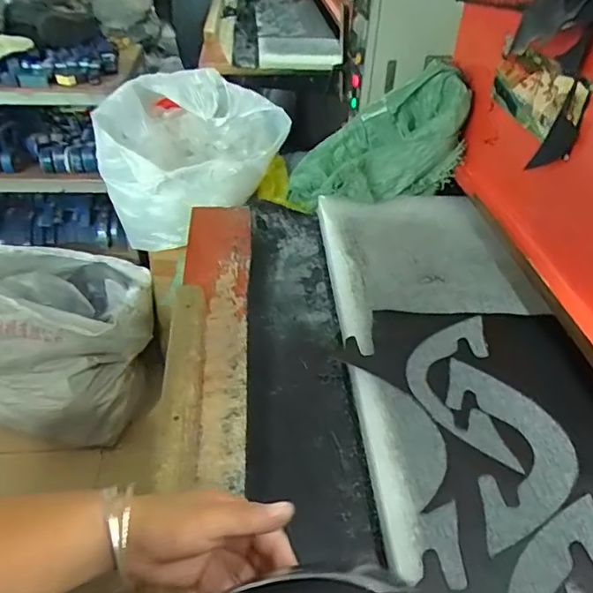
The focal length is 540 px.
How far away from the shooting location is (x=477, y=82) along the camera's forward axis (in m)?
1.033

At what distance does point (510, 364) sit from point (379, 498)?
27.9 centimetres

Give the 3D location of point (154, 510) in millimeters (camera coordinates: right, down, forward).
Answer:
(-98, 148, 375)

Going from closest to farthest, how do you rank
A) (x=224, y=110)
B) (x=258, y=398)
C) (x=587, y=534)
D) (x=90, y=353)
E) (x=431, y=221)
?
1. (x=587, y=534)
2. (x=258, y=398)
3. (x=431, y=221)
4. (x=224, y=110)
5. (x=90, y=353)

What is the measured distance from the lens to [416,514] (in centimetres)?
54.5

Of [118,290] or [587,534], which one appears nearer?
[587,534]

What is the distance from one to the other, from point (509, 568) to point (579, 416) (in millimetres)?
220

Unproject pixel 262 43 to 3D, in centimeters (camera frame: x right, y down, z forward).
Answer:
(-11.8, -87.7, 188.2)

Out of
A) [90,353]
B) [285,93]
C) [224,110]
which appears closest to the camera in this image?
[224,110]

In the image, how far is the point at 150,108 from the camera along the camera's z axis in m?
1.497

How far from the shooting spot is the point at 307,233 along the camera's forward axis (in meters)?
0.993

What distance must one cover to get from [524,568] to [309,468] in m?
0.235

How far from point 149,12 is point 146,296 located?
5.181 ft

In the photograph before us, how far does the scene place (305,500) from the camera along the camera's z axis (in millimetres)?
587

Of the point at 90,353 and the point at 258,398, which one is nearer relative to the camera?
the point at 258,398

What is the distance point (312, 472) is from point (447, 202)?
634 millimetres

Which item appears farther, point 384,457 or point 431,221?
point 431,221

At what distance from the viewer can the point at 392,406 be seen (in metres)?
0.651

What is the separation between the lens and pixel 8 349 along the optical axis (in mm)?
1529

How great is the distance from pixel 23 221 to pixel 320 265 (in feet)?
4.011

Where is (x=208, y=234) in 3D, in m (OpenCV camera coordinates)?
(-0.152, -0.108, 0.938)

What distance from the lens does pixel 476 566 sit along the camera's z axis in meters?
0.504

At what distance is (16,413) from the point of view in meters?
1.598
